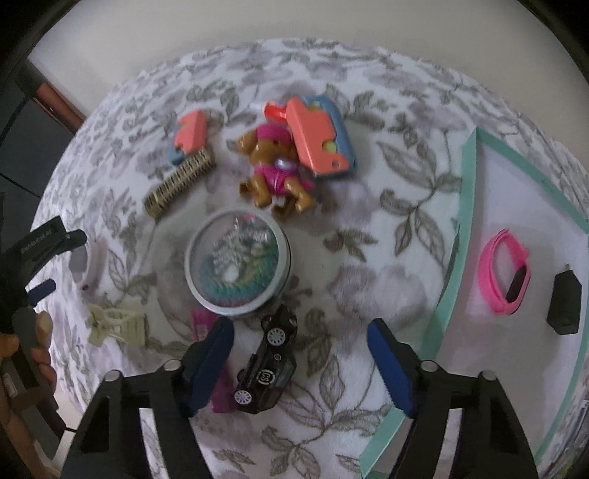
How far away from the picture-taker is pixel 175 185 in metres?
0.17

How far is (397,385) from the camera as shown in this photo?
71 millimetres

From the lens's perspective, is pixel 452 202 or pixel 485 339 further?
pixel 452 202

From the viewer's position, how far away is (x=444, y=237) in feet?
0.48

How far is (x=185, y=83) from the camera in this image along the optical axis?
0.823 feet

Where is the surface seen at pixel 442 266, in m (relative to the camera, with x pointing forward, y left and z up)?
(0.141, -0.105, -0.005)

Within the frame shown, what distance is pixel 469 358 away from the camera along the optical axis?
0.12 m

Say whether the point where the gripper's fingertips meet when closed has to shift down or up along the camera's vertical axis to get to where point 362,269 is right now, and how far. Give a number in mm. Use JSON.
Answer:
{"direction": "up", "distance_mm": 30}

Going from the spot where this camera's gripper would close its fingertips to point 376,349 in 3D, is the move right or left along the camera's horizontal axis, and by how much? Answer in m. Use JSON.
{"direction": "right", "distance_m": 0.036}

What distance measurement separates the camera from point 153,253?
0.18 m

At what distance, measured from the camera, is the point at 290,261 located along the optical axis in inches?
5.71

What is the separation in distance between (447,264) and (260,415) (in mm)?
175

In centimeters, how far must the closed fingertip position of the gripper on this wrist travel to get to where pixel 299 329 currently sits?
2.0

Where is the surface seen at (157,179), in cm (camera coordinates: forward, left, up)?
(20.0, 15.2, 8.5)

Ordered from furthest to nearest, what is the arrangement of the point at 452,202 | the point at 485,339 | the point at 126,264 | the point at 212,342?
the point at 126,264, the point at 452,202, the point at 485,339, the point at 212,342

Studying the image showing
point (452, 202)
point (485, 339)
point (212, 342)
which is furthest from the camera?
point (452, 202)

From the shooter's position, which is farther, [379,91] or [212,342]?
[379,91]

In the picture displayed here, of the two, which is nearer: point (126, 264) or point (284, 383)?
point (284, 383)

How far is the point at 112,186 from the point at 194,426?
11.80 inches

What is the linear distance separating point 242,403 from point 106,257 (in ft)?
0.71

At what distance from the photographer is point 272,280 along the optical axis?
0.12 m

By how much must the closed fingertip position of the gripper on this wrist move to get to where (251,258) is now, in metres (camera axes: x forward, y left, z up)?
(0.003, 0.029, 0.037)

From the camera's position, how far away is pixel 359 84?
0.629 ft

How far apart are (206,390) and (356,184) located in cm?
16.3

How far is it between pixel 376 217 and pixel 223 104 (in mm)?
219

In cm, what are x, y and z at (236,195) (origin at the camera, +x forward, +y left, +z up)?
(17.7, 5.1, 5.2)

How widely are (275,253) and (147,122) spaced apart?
1.036 ft
